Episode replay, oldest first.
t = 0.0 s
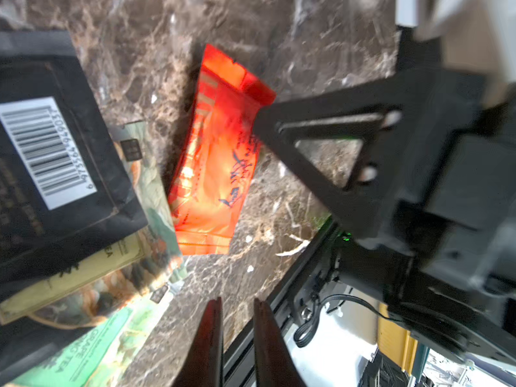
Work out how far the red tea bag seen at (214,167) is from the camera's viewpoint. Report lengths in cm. About 12.2 centimetres.
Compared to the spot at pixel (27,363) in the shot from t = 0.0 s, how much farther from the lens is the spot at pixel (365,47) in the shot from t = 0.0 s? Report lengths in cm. About 17.1 centimetres.
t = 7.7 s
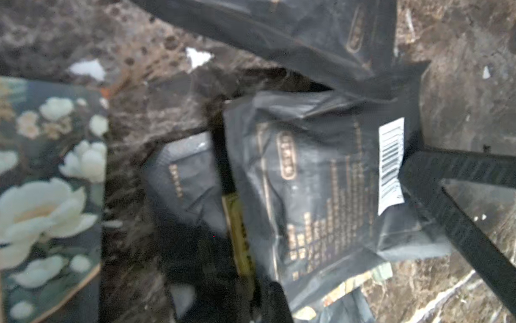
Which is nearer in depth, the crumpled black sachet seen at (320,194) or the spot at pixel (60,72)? The spot at pixel (60,72).
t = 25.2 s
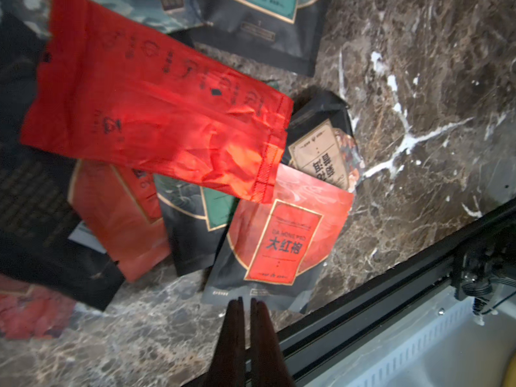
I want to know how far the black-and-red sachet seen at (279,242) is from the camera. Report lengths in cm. About 13.3 centimetres.
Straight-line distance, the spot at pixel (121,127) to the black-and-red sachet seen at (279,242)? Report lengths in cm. About 9.7 centimetres.
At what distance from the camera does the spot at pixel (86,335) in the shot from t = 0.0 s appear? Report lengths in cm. About 9.3 centimetres.
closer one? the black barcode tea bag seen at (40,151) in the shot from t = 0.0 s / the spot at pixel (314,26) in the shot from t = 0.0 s The black barcode tea bag seen at (40,151) in the shot from t = 0.0 s.
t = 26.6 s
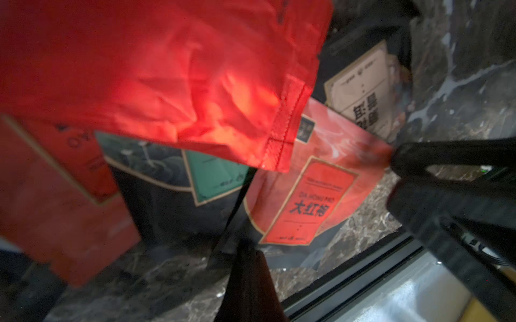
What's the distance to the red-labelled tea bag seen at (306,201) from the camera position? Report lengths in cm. About 8.4 centimetres.
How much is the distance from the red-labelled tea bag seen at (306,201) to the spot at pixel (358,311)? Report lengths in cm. About 17.5 centimetres.
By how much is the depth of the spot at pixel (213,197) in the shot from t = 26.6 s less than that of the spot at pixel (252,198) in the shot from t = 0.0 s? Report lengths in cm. 9.6 centimetres.
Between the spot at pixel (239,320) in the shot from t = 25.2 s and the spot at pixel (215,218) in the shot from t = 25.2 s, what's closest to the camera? The spot at pixel (239,320) in the shot from t = 25.2 s.
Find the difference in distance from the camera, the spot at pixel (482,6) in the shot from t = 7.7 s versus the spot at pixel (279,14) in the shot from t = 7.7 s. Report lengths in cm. About 4.5 centimetres.
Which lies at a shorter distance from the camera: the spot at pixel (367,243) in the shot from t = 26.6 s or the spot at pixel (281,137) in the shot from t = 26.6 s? The spot at pixel (281,137) in the shot from t = 26.6 s.
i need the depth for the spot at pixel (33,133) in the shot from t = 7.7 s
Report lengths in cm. About 6.2 centimetres.
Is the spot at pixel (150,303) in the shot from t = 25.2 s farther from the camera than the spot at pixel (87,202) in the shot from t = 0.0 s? Yes.
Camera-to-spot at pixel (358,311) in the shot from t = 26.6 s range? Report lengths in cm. About 17.9 centimetres.
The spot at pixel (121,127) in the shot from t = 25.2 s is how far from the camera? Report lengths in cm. About 8.0 centimetres.
